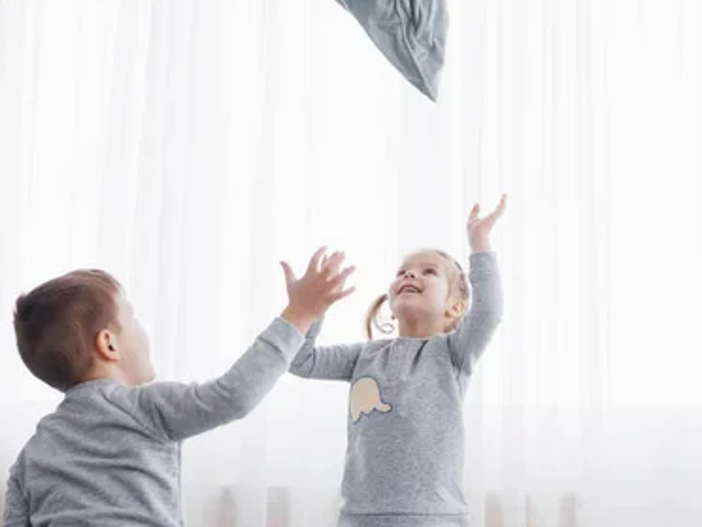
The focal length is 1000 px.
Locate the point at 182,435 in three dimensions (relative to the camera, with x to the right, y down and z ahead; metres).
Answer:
(-0.23, 0.23, 1.35)

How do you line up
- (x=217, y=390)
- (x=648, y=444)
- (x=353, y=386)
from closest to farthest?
(x=217, y=390), (x=353, y=386), (x=648, y=444)

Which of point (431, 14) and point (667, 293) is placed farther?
point (667, 293)

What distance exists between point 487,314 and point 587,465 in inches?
33.2

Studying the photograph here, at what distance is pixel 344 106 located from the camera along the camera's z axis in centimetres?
267

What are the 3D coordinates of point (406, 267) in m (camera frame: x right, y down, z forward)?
(0.11, 0.01, 1.96)

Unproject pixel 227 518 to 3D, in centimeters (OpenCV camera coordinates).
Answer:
(-31, 64, 252)

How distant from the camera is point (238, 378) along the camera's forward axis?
52.6 inches

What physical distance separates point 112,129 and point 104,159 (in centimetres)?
8

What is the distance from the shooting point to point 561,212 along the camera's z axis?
100 inches

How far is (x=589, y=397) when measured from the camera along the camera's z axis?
2.45 meters

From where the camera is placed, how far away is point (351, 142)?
265cm

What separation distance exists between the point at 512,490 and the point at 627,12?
1.26 metres

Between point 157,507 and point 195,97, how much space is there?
61.1 inches

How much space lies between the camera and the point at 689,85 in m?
2.59

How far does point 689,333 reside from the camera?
8.32 ft

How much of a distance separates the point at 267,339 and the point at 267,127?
1326 millimetres

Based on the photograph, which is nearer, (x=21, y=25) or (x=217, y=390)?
(x=217, y=390)

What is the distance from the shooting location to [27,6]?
2.75m

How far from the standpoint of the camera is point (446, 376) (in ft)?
5.99

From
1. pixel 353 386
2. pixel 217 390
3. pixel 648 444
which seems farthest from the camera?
pixel 648 444

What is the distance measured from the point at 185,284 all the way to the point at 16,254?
486mm
